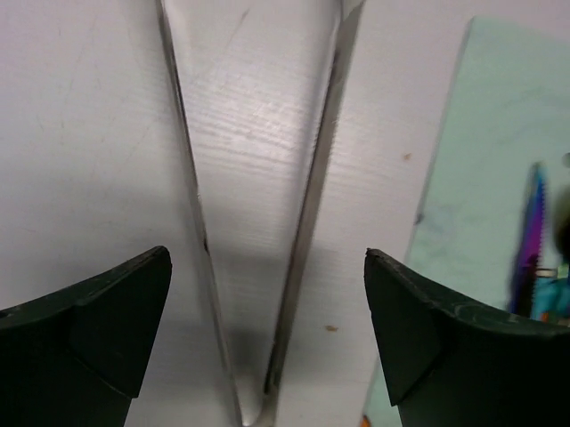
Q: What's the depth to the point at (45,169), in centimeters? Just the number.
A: 16
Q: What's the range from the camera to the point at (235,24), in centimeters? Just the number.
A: 17
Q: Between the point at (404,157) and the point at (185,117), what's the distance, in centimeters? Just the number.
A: 12
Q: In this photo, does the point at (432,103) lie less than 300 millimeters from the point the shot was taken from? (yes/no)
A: Yes.
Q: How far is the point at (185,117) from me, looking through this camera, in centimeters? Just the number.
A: 17
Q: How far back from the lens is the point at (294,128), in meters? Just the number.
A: 0.18
